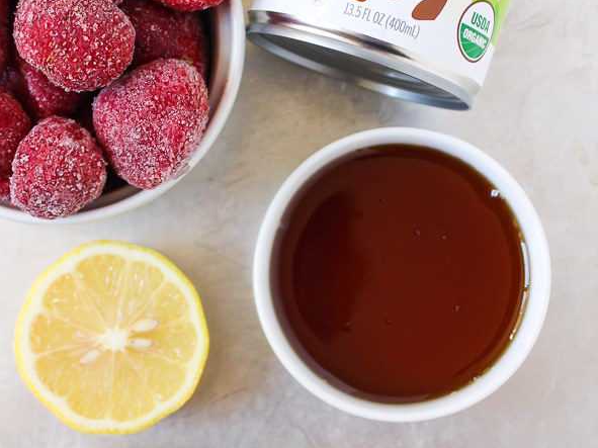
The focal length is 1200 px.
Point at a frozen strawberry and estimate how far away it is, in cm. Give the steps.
Location: (152, 120)
Endpoints: (122, 178), (182, 62)
Apparent size = sqrt((182 - 122)**2 + (178 - 62)**2) = 131 px
Real size ~ 3.5 cm
Depth = focal length * real size / apparent size = 1200 * 3.5 / 131 = 32.1 cm
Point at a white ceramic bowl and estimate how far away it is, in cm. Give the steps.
Location: (507, 354)
Endpoints: (254, 263), (548, 291)
Apparent size = sqrt((548 - 254)**2 + (291 - 263)**2) = 295 px
Real size ~ 8.8 cm
Depth = focal length * real size / apparent size = 1200 * 8.8 / 295 = 35.8 cm
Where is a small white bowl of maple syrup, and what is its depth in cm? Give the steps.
Location: (402, 273)
Endpoints: (259, 230), (543, 320)
Apparent size = sqrt((543 - 259)**2 + (320 - 230)**2) = 298 px
Real size ~ 9.1 cm
Depth = focal length * real size / apparent size = 1200 * 9.1 / 298 = 36.6 cm
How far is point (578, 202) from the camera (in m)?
0.396
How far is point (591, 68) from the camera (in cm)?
39.6
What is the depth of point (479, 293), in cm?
36.5
